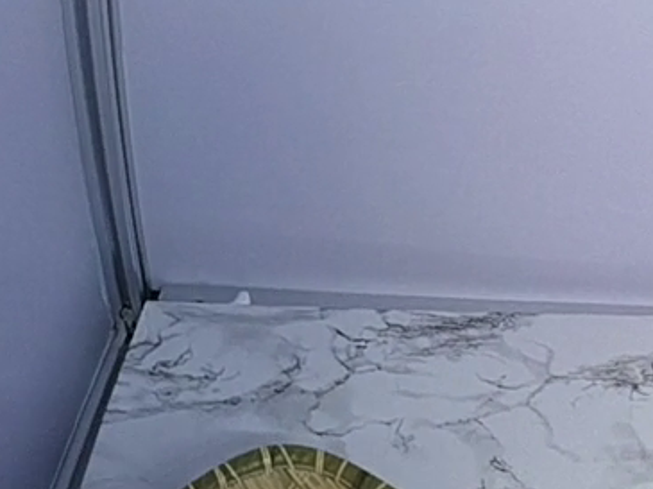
(1) What's the camera depth reading for point x=249, y=407, in inches?
Solution: The camera's distance to point x=249, y=407 comes out to 14.8 in.
(2) What's the camera depth reading for point x=578, y=391, in inches?
Solution: The camera's distance to point x=578, y=391 comes out to 15.5 in.
(3) What's the camera depth reading for point x=339, y=60, in inches?
Solution: The camera's distance to point x=339, y=60 comes out to 15.3 in.
(4) What's the camera depth reading for point x=235, y=176, in inches?
Solution: The camera's distance to point x=235, y=176 comes out to 17.3 in.
(5) What's the camera depth reading for point x=102, y=479, in inches?
Solution: The camera's distance to point x=102, y=479 comes out to 12.6 in.
(6) What's the camera depth reading for point x=471, y=40, in inches?
Solution: The camera's distance to point x=471, y=40 comes out to 14.9 in.
(7) distance camera point x=131, y=144
[inches]
Solution: The camera's distance to point x=131, y=144 comes out to 16.6 in.
